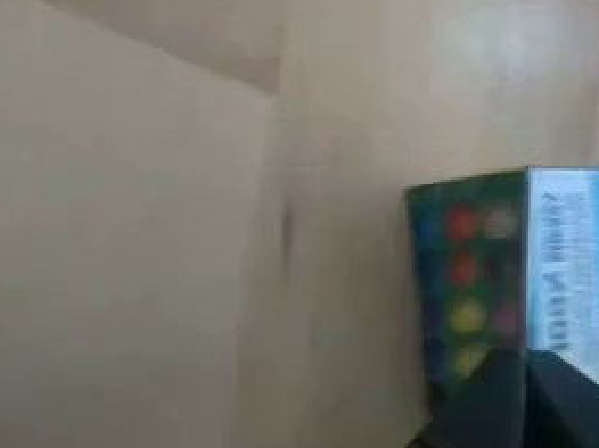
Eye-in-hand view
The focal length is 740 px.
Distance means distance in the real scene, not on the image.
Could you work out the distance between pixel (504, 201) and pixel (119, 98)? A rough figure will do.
approx. 62 millimeters
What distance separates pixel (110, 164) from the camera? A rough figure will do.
approx. 106 millimeters
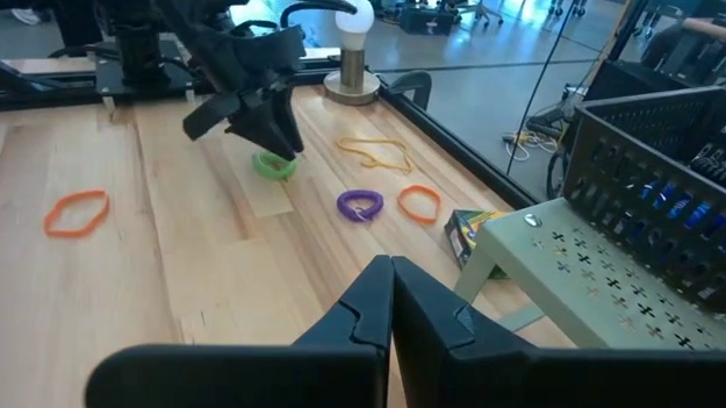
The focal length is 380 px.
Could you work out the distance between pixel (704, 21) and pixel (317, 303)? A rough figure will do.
approx. 2810 millimeters
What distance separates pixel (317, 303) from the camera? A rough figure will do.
approx. 321 millimeters
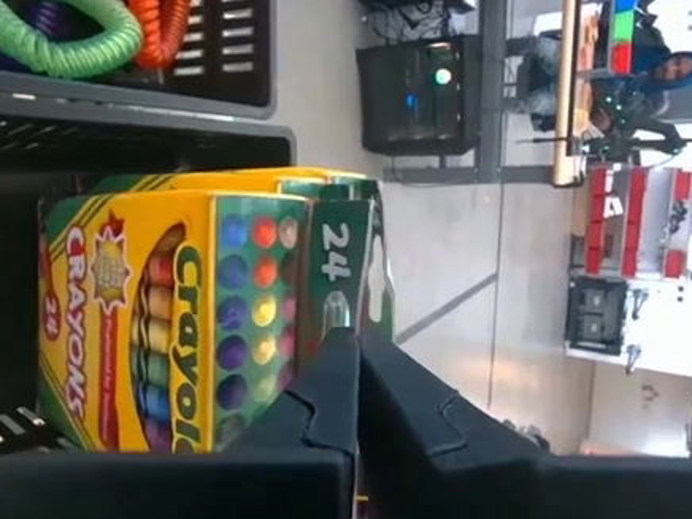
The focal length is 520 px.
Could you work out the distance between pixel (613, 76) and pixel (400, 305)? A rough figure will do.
approx. 1471 millimeters
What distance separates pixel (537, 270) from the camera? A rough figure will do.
approx. 5246 millimeters
